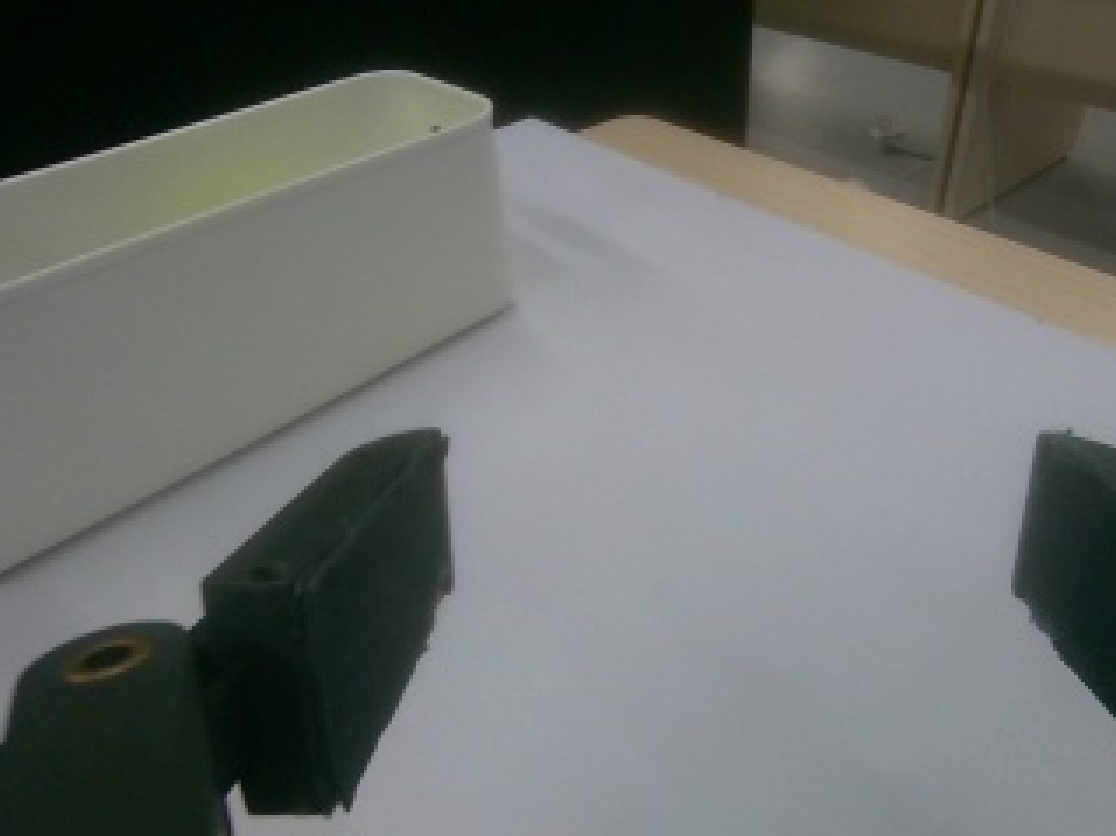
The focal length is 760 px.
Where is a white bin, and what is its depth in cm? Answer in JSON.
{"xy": [176, 285], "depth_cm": 25.6}
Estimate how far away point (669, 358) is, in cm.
33.8
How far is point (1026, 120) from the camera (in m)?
1.785
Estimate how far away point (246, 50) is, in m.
1.028
